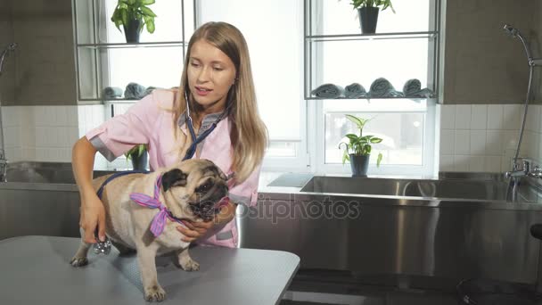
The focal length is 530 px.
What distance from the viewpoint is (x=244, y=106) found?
1.52 metres

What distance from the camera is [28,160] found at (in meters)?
3.72

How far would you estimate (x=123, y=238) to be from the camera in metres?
1.34

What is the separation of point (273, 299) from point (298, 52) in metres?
2.52

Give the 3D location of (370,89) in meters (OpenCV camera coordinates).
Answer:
(0.58, -0.37, 3.12)

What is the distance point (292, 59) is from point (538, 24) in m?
1.49

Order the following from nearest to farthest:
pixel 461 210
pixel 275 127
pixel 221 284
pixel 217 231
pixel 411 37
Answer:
pixel 221 284
pixel 217 231
pixel 461 210
pixel 411 37
pixel 275 127

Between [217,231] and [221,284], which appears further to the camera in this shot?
[217,231]

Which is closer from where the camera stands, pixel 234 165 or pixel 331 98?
pixel 234 165

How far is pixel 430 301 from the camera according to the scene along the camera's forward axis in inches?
109

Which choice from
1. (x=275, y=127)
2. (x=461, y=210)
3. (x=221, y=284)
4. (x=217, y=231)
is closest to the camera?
(x=221, y=284)

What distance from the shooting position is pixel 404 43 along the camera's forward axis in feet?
10.7

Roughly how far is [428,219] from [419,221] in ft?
0.14

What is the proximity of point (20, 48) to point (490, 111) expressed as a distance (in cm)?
307

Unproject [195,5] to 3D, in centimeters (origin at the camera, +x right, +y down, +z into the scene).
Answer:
(-46, -90, 326)

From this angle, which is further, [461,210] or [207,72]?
[461,210]

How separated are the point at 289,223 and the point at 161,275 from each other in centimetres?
144

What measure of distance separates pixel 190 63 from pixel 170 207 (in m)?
0.43

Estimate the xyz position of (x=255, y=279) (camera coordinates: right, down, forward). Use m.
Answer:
(-0.04, 0.33, 1.37)

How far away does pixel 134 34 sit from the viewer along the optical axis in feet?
11.2

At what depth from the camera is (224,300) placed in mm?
1229

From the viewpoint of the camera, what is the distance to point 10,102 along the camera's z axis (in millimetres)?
3635

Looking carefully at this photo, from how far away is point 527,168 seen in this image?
8.63 ft
